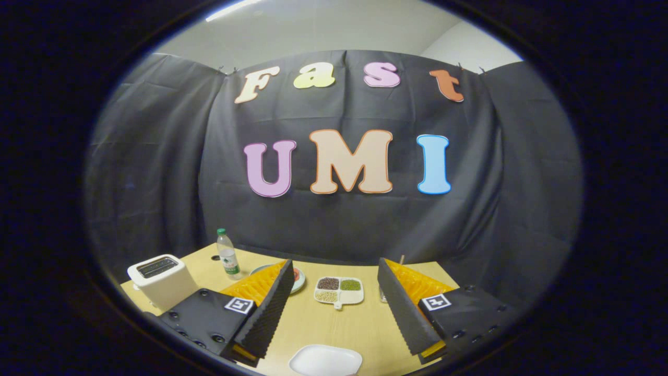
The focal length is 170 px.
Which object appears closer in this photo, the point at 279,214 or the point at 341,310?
the point at 341,310

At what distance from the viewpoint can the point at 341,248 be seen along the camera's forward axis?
2.544ft

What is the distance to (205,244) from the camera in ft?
2.65

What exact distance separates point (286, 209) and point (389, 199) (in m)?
0.48

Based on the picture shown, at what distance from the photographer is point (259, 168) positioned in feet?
2.55

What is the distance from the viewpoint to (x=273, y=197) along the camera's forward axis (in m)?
0.78

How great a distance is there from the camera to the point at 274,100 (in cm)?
74.7

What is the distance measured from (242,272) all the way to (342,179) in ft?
2.04

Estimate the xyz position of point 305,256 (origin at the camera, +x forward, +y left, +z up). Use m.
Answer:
(0.799, 0.169, -0.358)

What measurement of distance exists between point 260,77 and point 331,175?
91.6 cm

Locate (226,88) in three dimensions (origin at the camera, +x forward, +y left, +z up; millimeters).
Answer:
(748, 775, 839)

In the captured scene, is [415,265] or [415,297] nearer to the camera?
[415,297]

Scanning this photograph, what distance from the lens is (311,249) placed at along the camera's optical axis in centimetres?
79.3

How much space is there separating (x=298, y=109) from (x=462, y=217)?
1026 mm

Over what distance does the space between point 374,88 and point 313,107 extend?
33.4cm

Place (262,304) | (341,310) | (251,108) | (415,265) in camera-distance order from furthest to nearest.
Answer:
(251,108) → (415,265) → (341,310) → (262,304)

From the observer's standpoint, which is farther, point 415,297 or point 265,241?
point 265,241

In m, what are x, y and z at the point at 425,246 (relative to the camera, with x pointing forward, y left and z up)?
(0.702, -0.412, -0.280)

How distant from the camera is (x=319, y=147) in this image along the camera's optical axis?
28.70 inches

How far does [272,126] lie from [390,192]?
685 millimetres

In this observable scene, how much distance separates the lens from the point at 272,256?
2.644ft

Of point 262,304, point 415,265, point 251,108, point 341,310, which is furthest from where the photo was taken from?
point 251,108

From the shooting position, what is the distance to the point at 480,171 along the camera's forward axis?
0.66m
